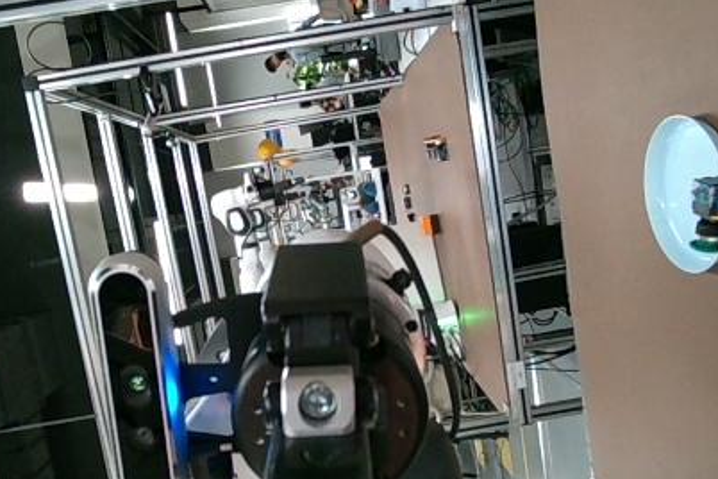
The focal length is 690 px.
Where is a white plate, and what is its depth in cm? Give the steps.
Position in the image: (686, 151)
Edge pixels: (692, 118), (692, 272)
Size in pixels = 272 - 118 = 154 px
Physical size: about 17.6 cm
Distance = focal length * physical size / size in pixels = 690 * 17.6 / 154 = 78.9 cm
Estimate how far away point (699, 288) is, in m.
0.831
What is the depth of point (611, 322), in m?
1.129
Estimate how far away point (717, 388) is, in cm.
82.9
